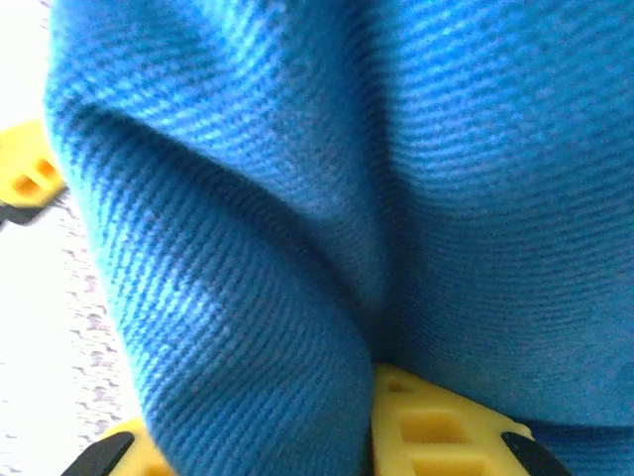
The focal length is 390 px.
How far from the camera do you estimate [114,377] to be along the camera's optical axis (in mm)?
556

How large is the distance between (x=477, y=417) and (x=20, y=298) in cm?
59.6

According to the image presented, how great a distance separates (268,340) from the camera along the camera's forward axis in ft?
0.183

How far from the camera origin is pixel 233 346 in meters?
0.053

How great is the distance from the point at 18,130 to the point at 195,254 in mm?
207

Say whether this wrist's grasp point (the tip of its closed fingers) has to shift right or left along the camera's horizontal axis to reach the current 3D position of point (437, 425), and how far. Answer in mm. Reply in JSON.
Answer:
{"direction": "right", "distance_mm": 22}

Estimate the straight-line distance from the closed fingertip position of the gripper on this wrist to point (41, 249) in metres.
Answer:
0.543

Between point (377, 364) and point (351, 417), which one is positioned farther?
point (377, 364)

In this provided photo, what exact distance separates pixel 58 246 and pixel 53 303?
7.8 centimetres

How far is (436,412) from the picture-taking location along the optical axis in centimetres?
7.1

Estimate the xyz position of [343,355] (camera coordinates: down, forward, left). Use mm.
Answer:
(18, 63, -4)

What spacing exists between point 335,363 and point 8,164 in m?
0.198

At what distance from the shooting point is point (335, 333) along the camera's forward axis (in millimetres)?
63

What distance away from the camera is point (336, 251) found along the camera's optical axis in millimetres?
63

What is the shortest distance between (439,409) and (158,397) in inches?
1.93

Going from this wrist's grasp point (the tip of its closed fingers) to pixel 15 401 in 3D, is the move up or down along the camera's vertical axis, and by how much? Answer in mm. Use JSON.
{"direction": "down", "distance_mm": 175}

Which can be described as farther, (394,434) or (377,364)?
(377,364)

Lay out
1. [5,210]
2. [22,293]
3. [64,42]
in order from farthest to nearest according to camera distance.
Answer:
[22,293] → [5,210] → [64,42]

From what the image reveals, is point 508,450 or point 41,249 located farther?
point 41,249

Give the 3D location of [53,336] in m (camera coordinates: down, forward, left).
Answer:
(0.127, 0.519, 0.354)

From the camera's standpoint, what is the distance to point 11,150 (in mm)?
187

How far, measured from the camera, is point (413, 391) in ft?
0.256

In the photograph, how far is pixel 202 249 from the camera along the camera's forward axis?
5.1 centimetres

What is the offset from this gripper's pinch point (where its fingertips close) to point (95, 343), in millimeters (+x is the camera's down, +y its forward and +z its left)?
(107, 448, 311)

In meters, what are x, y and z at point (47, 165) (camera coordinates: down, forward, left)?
(-0.038, 0.189, 0.132)

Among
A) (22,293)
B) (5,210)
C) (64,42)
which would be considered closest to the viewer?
(64,42)
